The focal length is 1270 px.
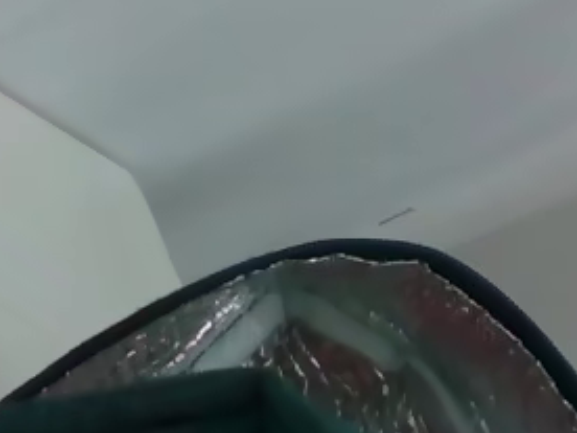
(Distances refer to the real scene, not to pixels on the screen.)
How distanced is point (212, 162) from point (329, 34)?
0.17 meters

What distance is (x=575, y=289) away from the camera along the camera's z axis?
4.746ft

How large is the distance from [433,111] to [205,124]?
0.730 ft

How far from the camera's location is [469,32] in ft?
2.77

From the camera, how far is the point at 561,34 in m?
0.92

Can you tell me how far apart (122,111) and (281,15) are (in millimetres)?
114

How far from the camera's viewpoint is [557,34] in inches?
35.98

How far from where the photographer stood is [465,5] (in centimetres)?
80.0

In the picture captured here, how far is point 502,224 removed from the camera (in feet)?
4.76

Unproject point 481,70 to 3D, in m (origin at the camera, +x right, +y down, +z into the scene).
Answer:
(0.135, -0.102, 0.927)

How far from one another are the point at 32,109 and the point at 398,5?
22.2 centimetres

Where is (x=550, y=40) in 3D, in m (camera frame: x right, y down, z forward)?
(0.182, -0.122, 0.925)

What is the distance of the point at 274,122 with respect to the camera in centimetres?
86.9

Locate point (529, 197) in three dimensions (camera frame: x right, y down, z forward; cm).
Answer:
(25.5, -1.9, 138.5)

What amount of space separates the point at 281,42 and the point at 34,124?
0.496 ft

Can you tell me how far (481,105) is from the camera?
3.308ft

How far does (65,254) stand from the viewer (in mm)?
657
